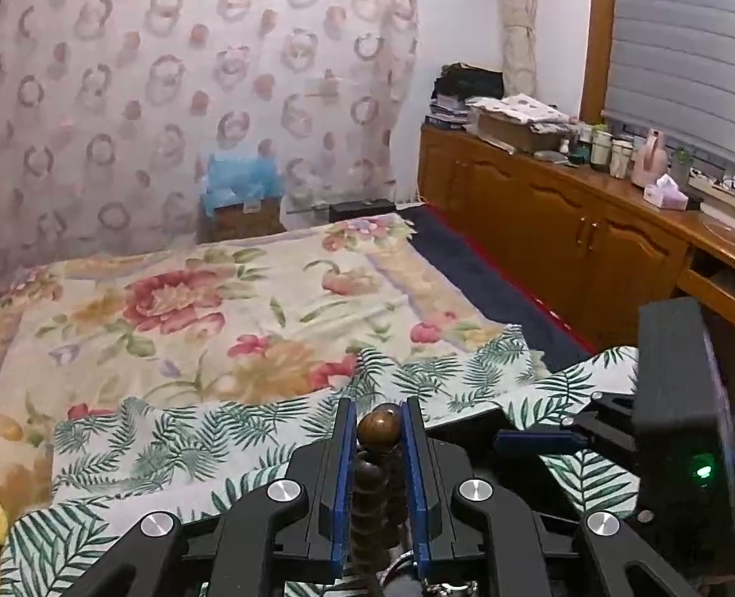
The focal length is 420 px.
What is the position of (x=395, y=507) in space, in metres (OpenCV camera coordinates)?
(0.009, 0.067, 0.121)

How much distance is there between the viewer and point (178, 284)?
1.035 metres

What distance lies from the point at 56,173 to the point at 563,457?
203.7 centimetres

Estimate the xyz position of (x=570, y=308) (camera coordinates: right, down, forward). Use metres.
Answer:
(0.797, 0.038, 1.489)

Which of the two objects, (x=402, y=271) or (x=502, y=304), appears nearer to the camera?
(x=502, y=304)

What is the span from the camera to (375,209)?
2.115 m

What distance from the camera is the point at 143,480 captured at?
1.609ft

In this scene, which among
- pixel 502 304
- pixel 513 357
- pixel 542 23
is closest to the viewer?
pixel 513 357

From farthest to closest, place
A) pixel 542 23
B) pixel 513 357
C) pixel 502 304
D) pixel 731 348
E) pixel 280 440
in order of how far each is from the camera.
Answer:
pixel 542 23
pixel 731 348
pixel 502 304
pixel 513 357
pixel 280 440

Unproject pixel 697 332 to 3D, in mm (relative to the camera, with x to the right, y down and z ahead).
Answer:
(122, 12, 117)

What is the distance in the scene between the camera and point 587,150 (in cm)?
156.8

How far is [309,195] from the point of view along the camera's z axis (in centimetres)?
203.4

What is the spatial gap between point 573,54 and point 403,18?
85.8 cm

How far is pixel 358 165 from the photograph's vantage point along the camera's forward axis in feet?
6.708

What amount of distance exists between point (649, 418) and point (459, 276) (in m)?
1.060

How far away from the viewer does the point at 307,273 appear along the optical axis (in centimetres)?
112.4

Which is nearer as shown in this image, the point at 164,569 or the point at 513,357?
the point at 164,569

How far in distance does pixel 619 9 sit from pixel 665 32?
26.5cm

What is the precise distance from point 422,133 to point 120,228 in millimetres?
1634

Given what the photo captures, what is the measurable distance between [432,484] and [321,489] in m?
0.023

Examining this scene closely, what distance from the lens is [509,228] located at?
5.647ft

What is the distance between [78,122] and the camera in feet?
4.472

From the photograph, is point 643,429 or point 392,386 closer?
point 643,429
